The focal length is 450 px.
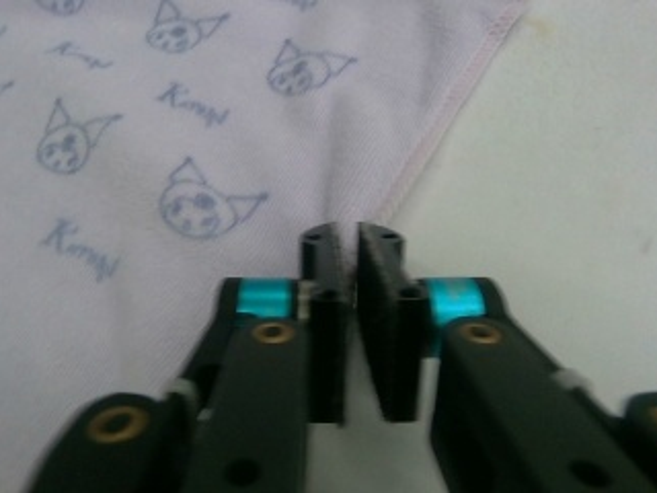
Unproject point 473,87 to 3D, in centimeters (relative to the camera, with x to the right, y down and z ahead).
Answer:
(4.6, -5.1, 14.5)

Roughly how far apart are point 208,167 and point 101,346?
0.206ft

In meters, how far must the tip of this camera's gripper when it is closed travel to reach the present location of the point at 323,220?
0.02

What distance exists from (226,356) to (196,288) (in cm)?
5.2

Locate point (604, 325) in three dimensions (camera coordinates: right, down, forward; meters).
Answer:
(0.065, 0.019, 0.109)

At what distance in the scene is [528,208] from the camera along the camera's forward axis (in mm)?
124

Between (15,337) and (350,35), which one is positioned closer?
(15,337)

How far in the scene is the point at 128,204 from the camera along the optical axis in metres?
0.13

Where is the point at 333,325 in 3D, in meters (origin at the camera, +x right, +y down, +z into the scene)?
(0.001, 0.014, 0.079)

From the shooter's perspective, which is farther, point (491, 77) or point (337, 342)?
point (491, 77)

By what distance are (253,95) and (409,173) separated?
69 millimetres

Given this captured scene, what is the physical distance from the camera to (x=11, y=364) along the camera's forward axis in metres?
0.10

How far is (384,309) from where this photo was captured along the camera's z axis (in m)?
0.08

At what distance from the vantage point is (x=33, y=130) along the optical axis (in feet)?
0.49

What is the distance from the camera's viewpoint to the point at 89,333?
0.10 m

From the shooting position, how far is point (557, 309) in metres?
0.11

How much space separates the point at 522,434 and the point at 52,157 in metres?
0.15

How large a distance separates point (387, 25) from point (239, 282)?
117 mm

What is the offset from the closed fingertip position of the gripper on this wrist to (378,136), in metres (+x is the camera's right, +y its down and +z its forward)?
(0.013, -0.039, 0.020)

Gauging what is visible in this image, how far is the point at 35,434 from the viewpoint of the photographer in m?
0.09

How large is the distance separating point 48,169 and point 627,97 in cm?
18.3

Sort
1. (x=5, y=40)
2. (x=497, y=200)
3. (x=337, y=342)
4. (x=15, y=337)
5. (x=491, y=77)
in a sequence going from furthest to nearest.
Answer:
(x=5, y=40)
(x=491, y=77)
(x=497, y=200)
(x=15, y=337)
(x=337, y=342)

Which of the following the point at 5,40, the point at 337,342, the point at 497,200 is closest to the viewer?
the point at 337,342

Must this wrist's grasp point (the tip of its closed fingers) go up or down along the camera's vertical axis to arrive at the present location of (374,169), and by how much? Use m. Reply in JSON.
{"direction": "up", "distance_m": 0.028}

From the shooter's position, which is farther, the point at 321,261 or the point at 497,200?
the point at 497,200

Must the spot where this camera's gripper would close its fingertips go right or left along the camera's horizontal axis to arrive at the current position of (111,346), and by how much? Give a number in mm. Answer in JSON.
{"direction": "left", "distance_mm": 53}

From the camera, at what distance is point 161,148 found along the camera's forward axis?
0.14 meters
